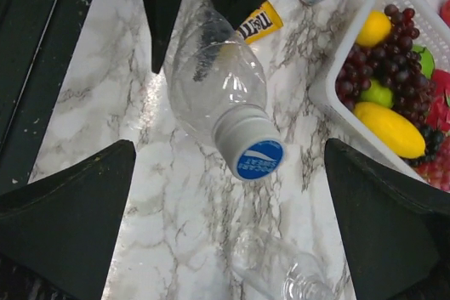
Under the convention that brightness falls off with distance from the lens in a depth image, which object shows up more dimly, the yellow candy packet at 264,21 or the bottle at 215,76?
the yellow candy packet

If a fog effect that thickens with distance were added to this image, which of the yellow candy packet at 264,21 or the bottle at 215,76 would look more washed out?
the yellow candy packet

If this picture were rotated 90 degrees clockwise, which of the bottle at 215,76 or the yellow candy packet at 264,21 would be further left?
the bottle

